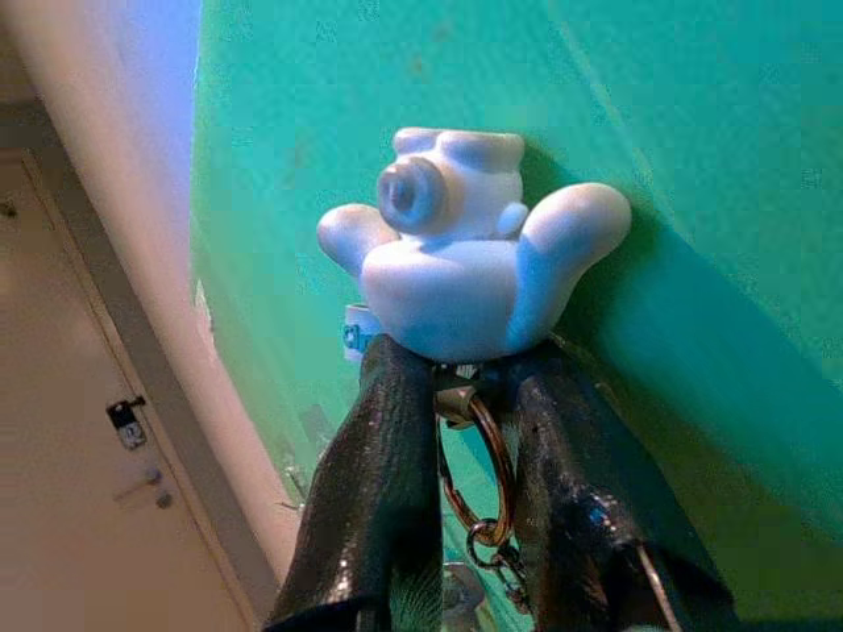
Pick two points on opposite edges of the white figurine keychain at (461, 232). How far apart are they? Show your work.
Physical size: about 3.5 cm
Edge pixels: (383, 171), (562, 311)
Size in pixels = sqrt((562 - 383)^2 + (311 - 171)^2) = 227 px
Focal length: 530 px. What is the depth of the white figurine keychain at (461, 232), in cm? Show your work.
Distance = focal length * physical size / size in pixels = 530 * 3.5 / 227 = 8.2 cm
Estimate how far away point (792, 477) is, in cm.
7.7
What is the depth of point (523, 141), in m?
0.087
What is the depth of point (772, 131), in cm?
6.1
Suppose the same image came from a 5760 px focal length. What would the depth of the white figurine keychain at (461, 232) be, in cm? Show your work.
Distance = focal length * physical size / size in pixels = 5760 * 3.5 / 227 = 88.8 cm
